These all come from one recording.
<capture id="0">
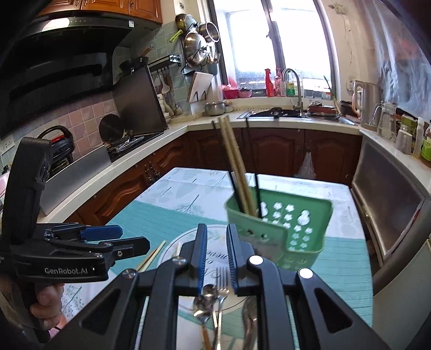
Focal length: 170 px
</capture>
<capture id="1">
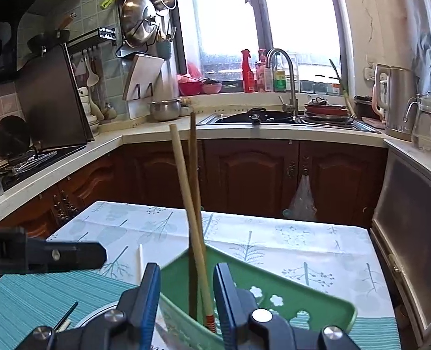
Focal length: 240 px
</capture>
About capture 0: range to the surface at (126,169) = 58.9 cm
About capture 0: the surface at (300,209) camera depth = 19.3 cm
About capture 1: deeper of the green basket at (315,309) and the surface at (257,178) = the surface at (257,178)
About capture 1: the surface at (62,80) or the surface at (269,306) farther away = the surface at (62,80)
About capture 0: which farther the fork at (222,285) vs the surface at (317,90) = the surface at (317,90)
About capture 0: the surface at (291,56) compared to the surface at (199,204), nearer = the surface at (199,204)
